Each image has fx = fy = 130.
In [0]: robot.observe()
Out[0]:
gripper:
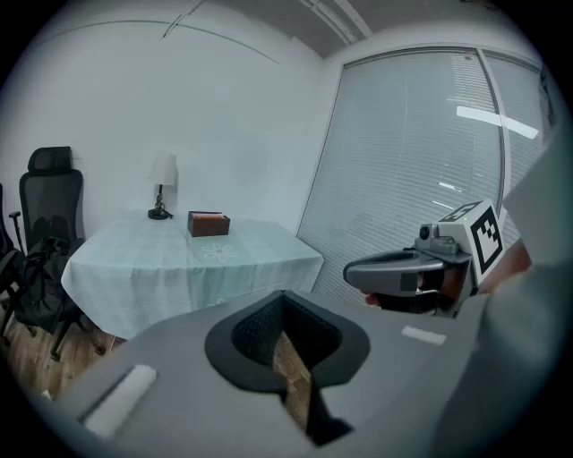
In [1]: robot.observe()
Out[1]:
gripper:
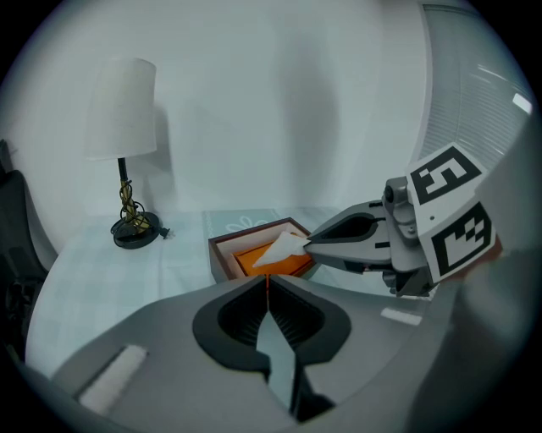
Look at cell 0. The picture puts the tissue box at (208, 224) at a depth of 0.63 m.
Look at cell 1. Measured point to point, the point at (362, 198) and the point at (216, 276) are 0.77 m apart.
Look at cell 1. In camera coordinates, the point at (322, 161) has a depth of 0.53 m.
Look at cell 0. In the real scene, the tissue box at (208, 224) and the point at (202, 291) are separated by 0.32 m, point to point.
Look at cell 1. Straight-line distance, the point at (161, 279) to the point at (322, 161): 0.67 m.
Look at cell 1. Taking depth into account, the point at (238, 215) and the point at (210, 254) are 0.26 m apart.
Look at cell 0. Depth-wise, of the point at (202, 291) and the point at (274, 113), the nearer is the point at (202, 291).
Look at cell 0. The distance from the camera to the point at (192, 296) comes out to 0.44 m.
